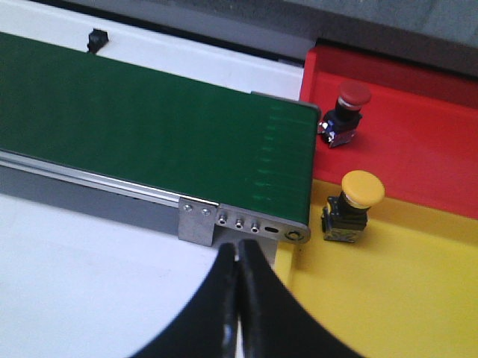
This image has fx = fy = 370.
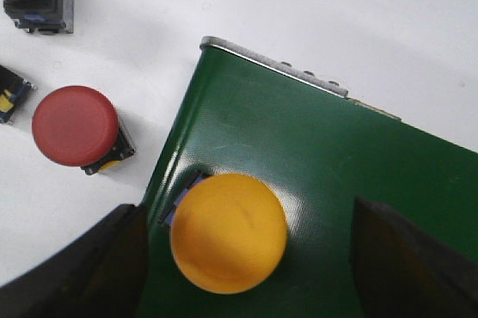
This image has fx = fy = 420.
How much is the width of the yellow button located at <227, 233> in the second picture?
3.8cm, roughly.

